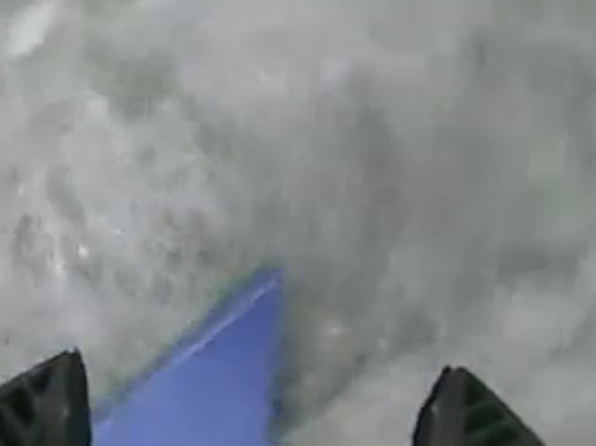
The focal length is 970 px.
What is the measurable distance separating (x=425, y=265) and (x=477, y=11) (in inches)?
1.64

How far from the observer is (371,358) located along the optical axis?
0.555ft

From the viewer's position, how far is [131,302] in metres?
0.159

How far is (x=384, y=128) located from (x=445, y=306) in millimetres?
32

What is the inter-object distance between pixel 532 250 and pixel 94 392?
0.253 ft

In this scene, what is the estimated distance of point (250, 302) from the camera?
0.156 m

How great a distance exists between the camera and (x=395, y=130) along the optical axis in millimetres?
161

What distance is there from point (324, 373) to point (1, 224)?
6.0 cm

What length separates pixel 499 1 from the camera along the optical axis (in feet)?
0.522

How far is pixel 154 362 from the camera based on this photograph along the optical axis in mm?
162

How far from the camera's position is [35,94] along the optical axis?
0.148 m

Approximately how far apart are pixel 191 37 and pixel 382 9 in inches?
1.18

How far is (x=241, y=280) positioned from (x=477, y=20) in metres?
0.056

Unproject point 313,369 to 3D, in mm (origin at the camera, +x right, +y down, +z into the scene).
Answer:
(3, 25, 168)

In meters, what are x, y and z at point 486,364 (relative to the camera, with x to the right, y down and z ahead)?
(0.032, 0.024, 0.173)

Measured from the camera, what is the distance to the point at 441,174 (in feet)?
0.539

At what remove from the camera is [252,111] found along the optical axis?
15.6 cm

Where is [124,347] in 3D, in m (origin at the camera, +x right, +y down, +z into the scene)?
(-0.029, 0.021, 0.160)
